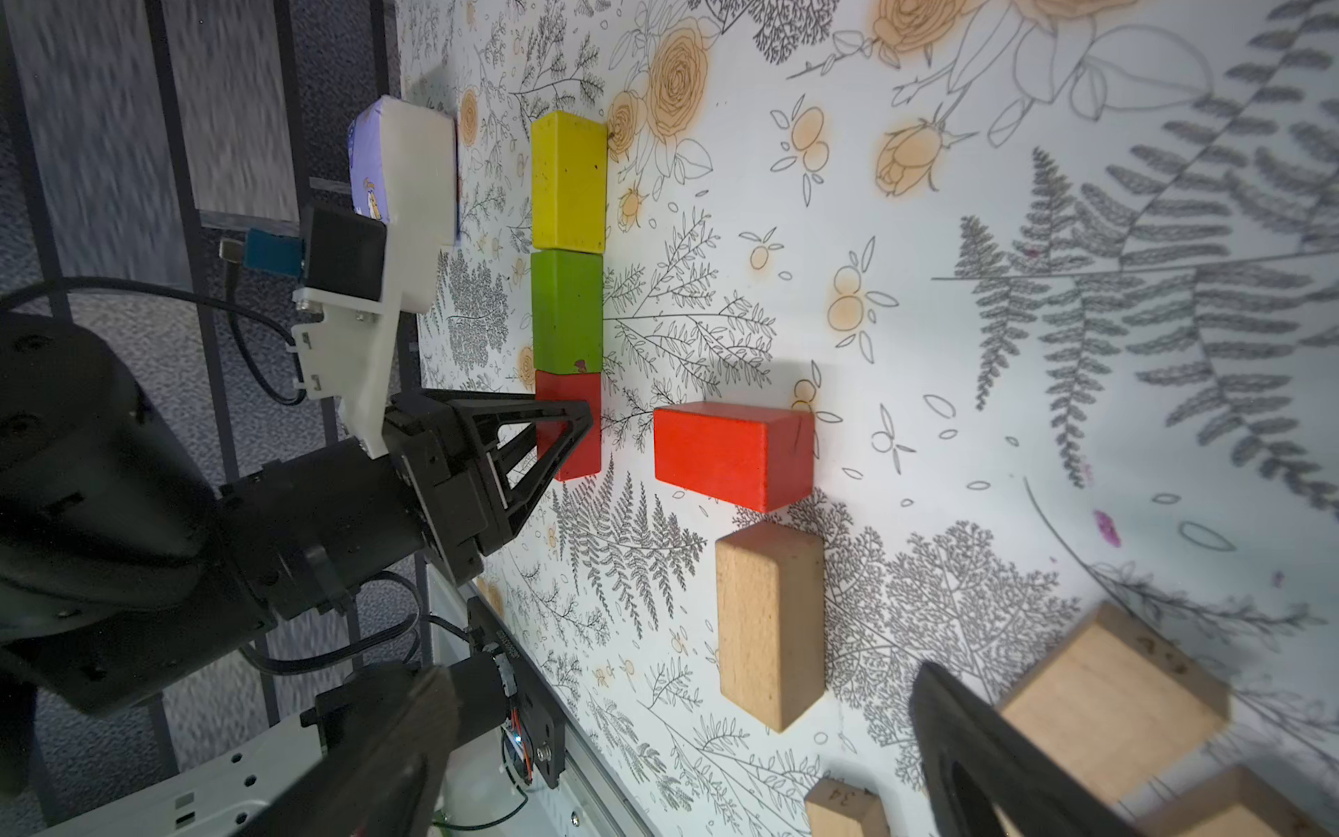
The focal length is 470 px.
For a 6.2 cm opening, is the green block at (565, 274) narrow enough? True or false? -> true
